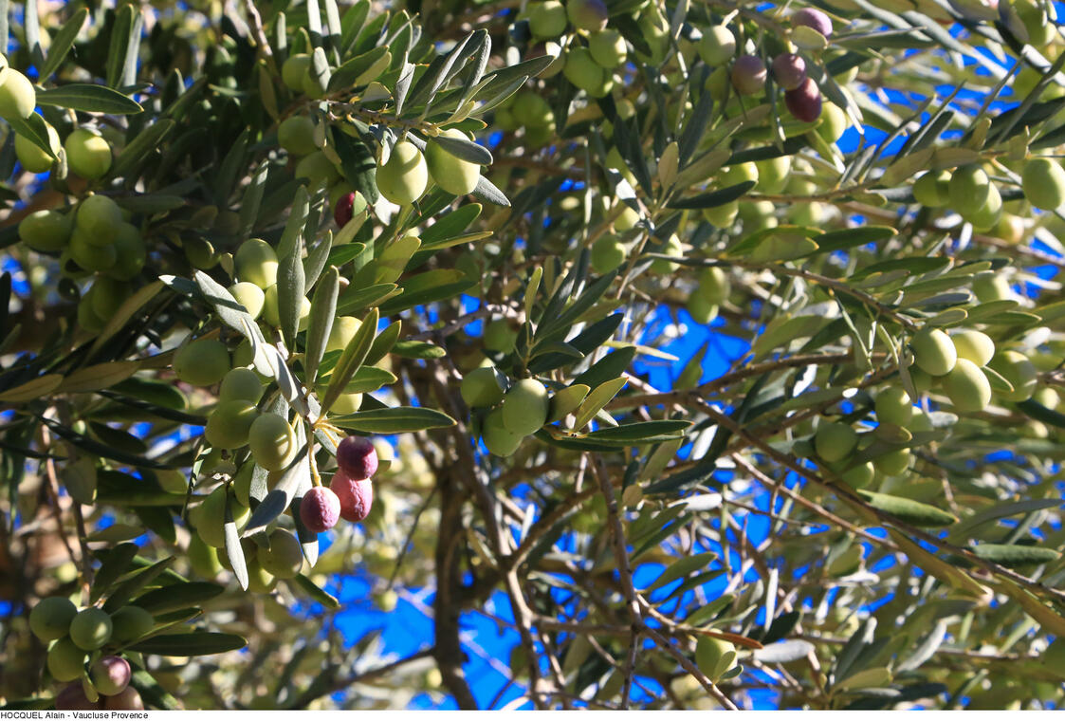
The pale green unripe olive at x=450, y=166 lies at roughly 492 millimeters from the camera.
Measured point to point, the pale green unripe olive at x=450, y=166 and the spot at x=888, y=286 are 213 millimeters apart.
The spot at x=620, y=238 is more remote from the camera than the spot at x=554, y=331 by 111 millimeters.
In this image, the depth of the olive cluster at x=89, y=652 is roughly 545 millimeters.
